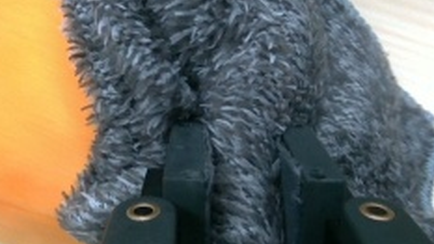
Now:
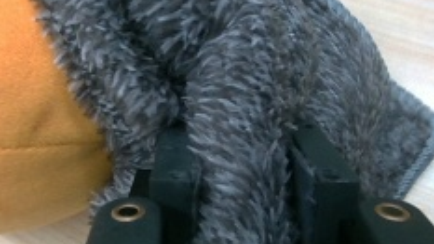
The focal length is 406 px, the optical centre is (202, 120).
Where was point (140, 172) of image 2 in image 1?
on the gripper
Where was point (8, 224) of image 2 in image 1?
out of view
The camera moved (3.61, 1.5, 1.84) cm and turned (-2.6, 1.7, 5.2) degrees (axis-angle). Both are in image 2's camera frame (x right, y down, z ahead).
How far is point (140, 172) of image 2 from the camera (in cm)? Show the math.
Match in image 1: it moves with the camera, so can't triangulate
Depth by eye ~ 8.8 cm
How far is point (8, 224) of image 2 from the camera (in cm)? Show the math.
Match in image 1: out of view, so can't triangulate
Depth by eye ~ 10.1 cm
